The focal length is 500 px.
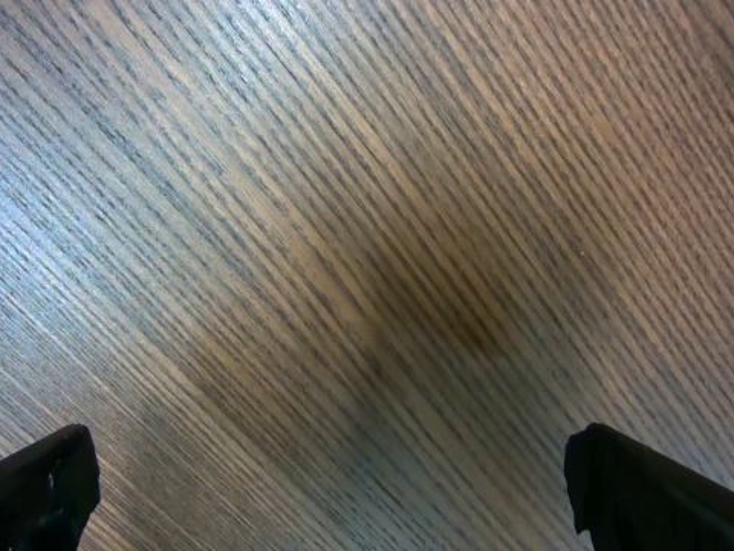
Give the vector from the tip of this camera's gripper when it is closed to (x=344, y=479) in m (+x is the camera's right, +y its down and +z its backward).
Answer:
(0.000, 0.018, -0.031)

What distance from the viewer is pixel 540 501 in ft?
0.420

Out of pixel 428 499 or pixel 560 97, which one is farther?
pixel 428 499

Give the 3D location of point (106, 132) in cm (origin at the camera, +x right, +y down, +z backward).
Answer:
(-5.8, -3.2, -10.6)

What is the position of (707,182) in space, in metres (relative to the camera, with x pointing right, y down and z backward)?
(0.074, -0.020, -0.112)

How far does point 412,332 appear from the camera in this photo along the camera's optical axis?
117mm

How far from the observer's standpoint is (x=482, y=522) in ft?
0.424

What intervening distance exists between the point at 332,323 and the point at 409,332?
0.018 m

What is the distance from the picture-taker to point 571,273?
11.5 centimetres

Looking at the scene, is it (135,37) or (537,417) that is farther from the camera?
(537,417)

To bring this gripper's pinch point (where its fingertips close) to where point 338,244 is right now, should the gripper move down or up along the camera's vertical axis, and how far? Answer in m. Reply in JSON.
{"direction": "up", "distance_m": 0.041}

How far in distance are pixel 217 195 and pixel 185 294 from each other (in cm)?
2.5

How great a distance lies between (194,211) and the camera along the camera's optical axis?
11.0 centimetres

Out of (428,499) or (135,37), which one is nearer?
(135,37)

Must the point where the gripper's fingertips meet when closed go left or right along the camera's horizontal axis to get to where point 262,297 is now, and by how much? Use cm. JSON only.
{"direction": "left", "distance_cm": 1.9}

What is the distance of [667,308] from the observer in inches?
4.64

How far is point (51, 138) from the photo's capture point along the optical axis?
0.106 m

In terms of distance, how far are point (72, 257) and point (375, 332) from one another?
0.073m

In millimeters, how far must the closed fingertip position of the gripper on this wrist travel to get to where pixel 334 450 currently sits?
31

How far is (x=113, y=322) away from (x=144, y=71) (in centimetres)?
5.8

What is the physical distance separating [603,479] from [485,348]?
0.038m

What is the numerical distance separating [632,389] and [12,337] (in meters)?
0.151

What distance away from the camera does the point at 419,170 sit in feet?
0.359

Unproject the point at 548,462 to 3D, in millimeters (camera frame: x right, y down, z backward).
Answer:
(45, 47, -126)

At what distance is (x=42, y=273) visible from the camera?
0.112m
